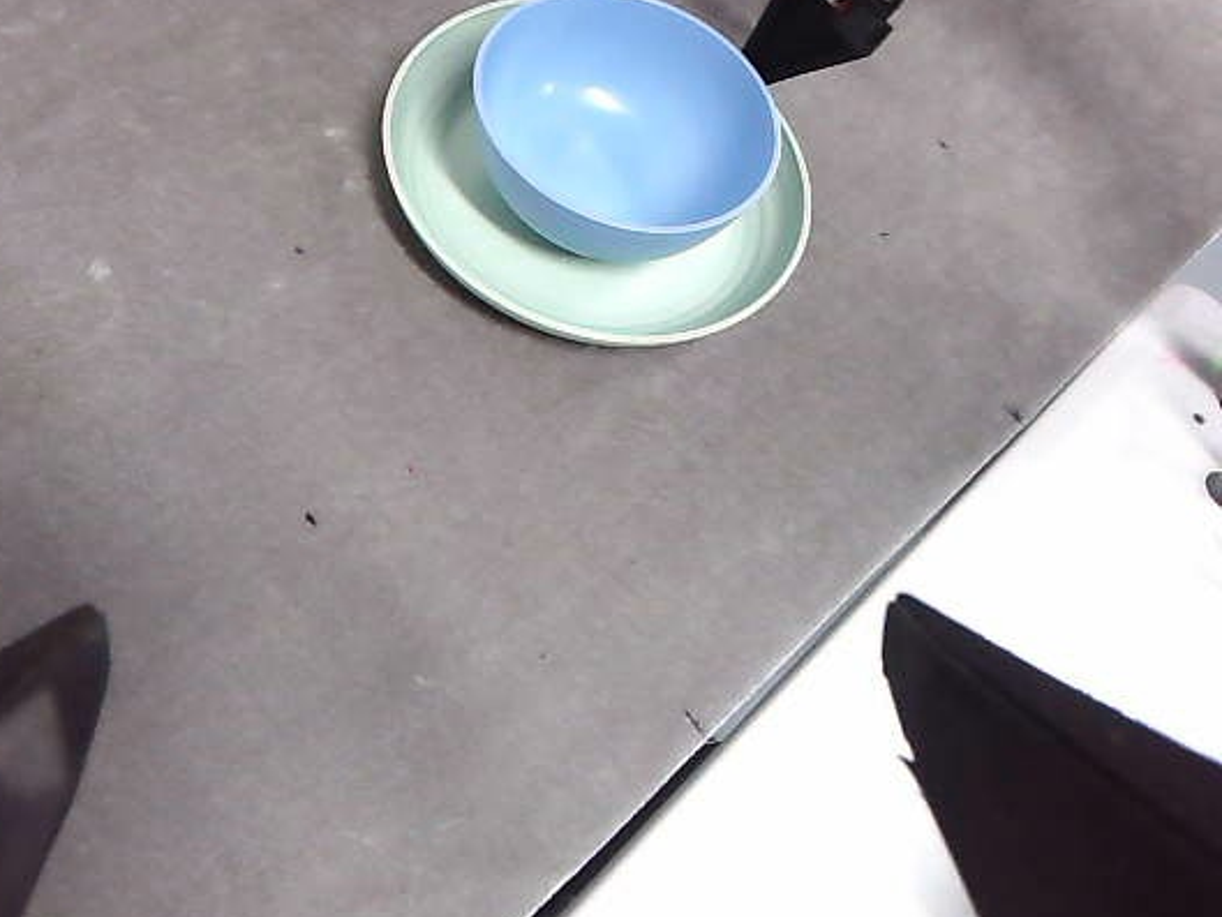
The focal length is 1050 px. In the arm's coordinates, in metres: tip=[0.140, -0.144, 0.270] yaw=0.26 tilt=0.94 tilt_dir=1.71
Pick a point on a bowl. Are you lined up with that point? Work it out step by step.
Bowl: pixel (627, 121)
Where the gripper would land, going straight down: (376, 902)
Error right in the image ≈ 0.101 m
Error up in the image ≈ 0.342 m
Image right, in the arm's axes = (cos(yaw), sin(yaw)) = (cos(0.26), sin(0.26)) = (0.966, 0.257)
Image up, in the arm's axes = (-sin(yaw), cos(yaw)) = (-0.257, 0.966)
Move = error right * image right + error up * image up = 0.101 * (0.966, 0.257) + 0.342 * (-0.257, 0.966) = (0.010, 0.356) m
Goal = tip + move = (0.140, -0.144) + (0.010, 0.356) = (0.150, 0.212) m
Length of the move = sqrt(0.010^2 + 0.356^2) = 0.356 m
Lined up (within 0.02 m)? 0.356 >= 0.02, so no
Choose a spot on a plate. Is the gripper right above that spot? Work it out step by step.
Plate: pixel (507, 239)
Where the gripper would land, going straight down: (376, 902)
Error right in the image ≈ 0.042 m
Error up in the image ≈ 0.264 m
Image right, in the arm's axes = (cos(yaw), sin(yaw)) = (cos(0.26), sin(0.26)) = (0.966, 0.257)
Image up, in the arm's axes = (-sin(yaw), cos(yaw)) = (-0.257, 0.966)
Move = error right * image right + error up * image up = 0.042 * (0.966, 0.257) + 0.264 * (-0.257, 0.966) = (-0.027, 0.266) m
Goal = tip + move = (0.140, -0.144) + (-0.027, 0.266) = (0.113, 0.122) m
Length of the move = sqrt((-0.027)^2 + 0.266^2) = 0.267 m
Lined up (within 0.02 m)? 0.267 >= 0.02, so no
